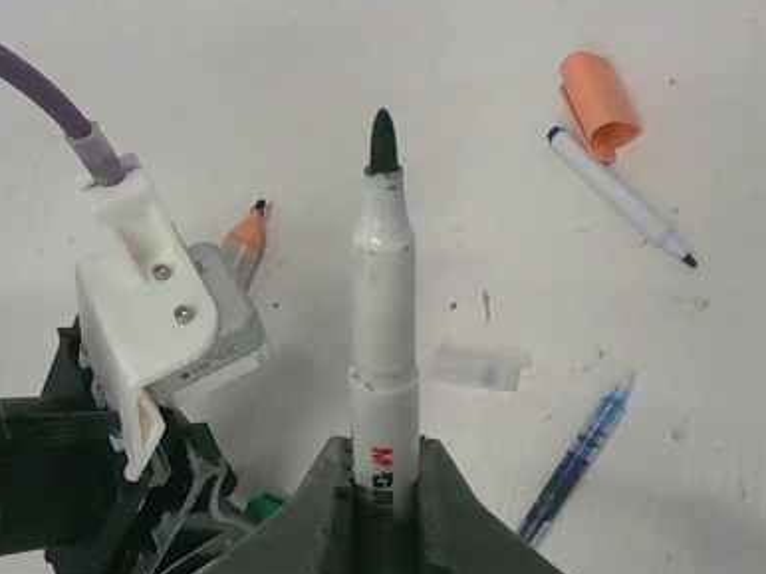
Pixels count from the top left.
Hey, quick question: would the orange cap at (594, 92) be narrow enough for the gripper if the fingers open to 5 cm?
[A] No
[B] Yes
[B] Yes

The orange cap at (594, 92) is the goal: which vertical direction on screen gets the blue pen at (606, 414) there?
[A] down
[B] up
[B] up

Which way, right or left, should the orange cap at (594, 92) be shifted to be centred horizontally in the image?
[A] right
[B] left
[B] left

